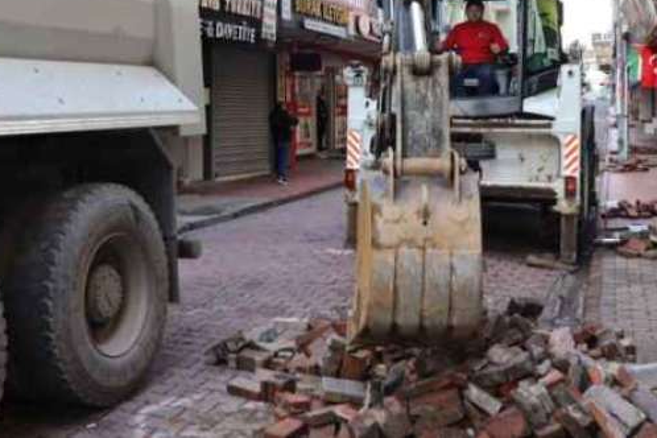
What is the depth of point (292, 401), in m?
4.812
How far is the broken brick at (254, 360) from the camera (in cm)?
579.7
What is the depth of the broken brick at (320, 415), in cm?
450.8
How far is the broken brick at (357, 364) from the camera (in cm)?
501.6
